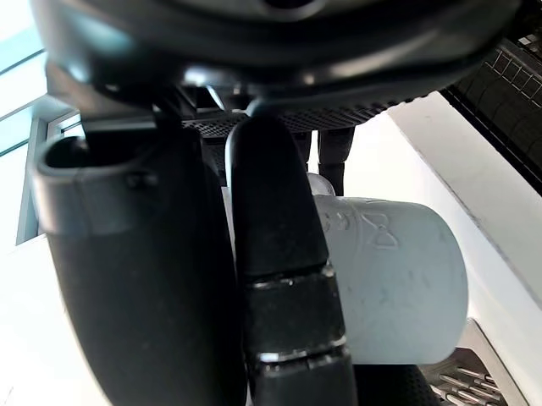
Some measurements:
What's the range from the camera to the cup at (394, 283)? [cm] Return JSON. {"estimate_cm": 7.3}
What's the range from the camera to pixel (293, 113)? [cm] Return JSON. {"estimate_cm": 7.0}
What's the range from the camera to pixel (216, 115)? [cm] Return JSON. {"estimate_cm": 7.4}
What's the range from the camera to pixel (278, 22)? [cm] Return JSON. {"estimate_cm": 4.0}
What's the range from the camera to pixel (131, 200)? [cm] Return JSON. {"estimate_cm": 4.2}
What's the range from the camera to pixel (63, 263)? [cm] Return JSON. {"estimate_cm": 4.3}
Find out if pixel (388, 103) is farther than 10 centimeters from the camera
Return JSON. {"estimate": false}
